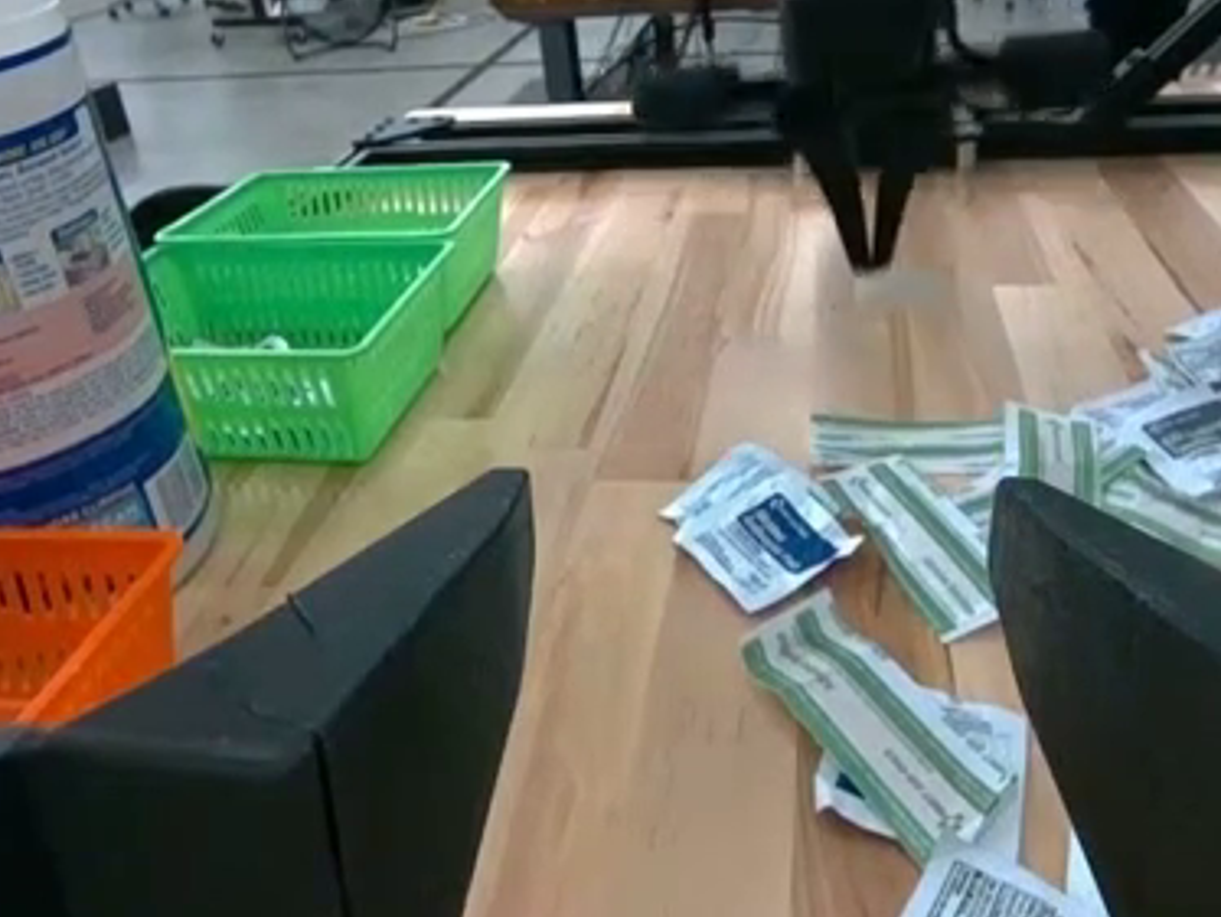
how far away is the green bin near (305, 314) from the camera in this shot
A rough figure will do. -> 53 cm
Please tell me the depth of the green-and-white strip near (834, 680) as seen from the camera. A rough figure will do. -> 31 cm
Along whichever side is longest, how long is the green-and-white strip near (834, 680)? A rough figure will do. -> 9 cm
